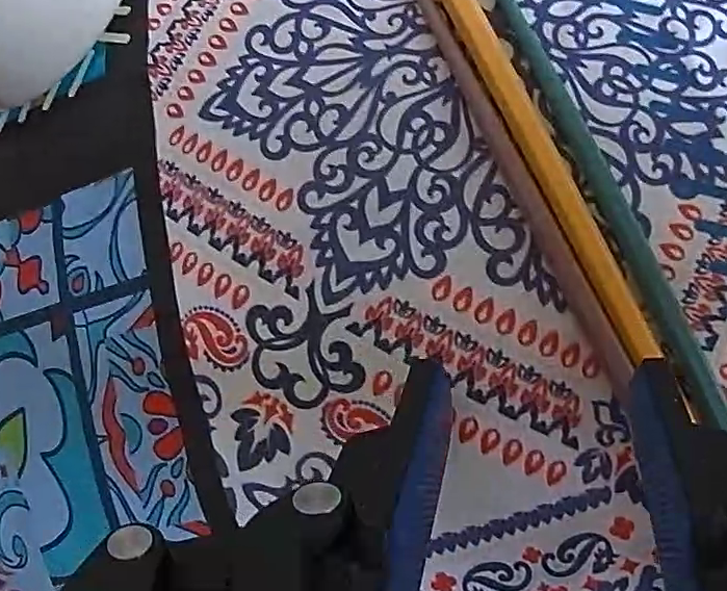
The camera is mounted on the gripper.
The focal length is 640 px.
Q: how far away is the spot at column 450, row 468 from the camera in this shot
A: It's roughly 13.3 centimeters from the lens.
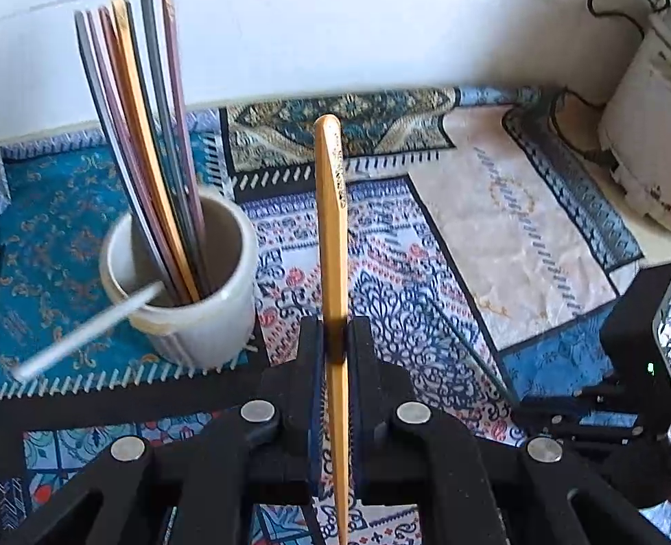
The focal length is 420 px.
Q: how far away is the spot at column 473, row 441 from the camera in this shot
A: It's roughly 7.4 centimeters from the lens.
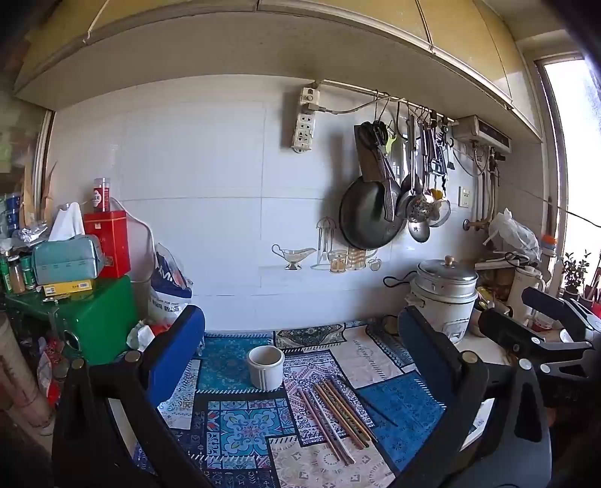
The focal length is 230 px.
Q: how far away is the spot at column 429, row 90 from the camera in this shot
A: It's roughly 52.4 centimeters from the lens.
